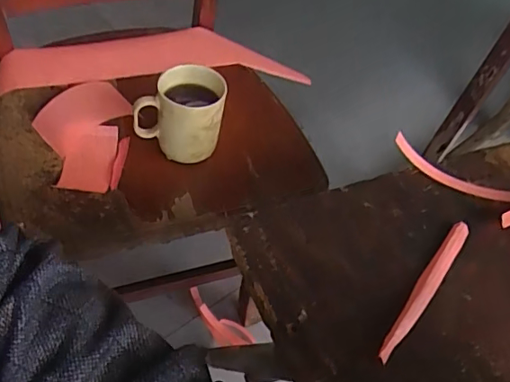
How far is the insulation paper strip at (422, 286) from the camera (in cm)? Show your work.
Endpoints: (464, 223), (381, 363)
True size ≈ 12.7 cm
Apparent size = √((464 - 381)² + (363 - 223)²) = 163 px
Focal length ≈ 510 px
Distance = focal length × true size / apparent size = 510 × 12.7 / 163 = 39.7 cm
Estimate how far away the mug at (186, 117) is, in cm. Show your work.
Endpoints: (179, 64), (180, 164)
True size ≈ 12.9 cm
Apparent size = √((180 - 179)² + (164 - 64)²) = 100 px
Distance = focal length × true size / apparent size = 510 × 12.9 / 100 = 65.8 cm
